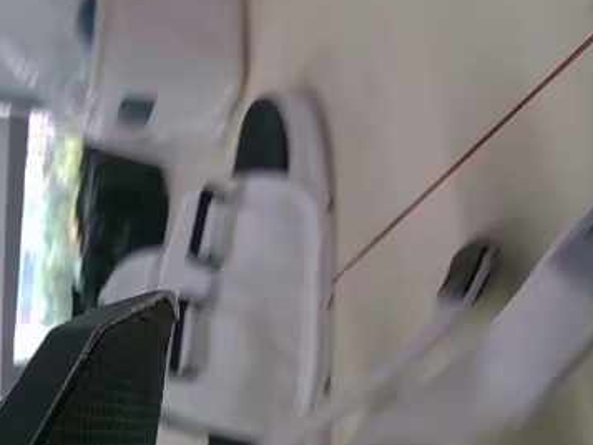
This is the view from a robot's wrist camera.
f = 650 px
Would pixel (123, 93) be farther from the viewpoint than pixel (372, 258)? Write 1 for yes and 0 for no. 1
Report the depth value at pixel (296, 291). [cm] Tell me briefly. Around 24.7 cm.
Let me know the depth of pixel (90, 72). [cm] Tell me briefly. It's roughly 36.0 cm from the lens.
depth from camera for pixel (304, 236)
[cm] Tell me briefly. Roughly 25.1 cm.
